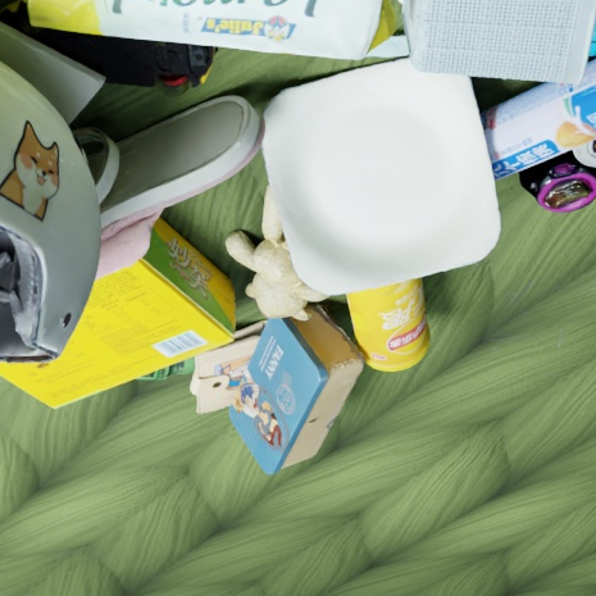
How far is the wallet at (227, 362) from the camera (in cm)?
115.3
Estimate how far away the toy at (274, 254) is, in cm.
99.8
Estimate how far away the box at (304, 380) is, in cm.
111.7
